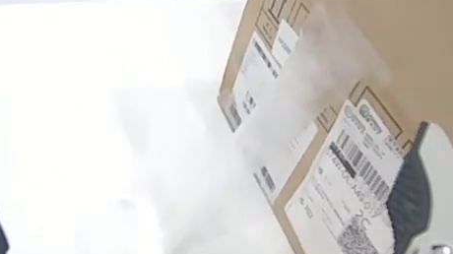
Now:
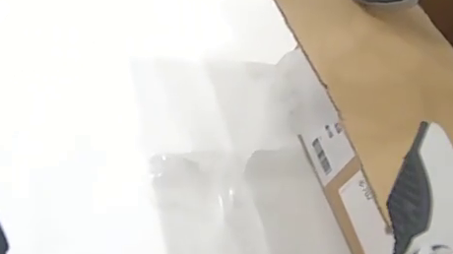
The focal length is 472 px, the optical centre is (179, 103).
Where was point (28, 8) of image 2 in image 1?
out of view
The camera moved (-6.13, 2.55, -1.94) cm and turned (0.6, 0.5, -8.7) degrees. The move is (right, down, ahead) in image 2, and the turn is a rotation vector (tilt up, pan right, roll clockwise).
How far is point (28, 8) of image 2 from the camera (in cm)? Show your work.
Same point in image 1: out of view, so can't triangulate
Depth ≈ 43.5 cm
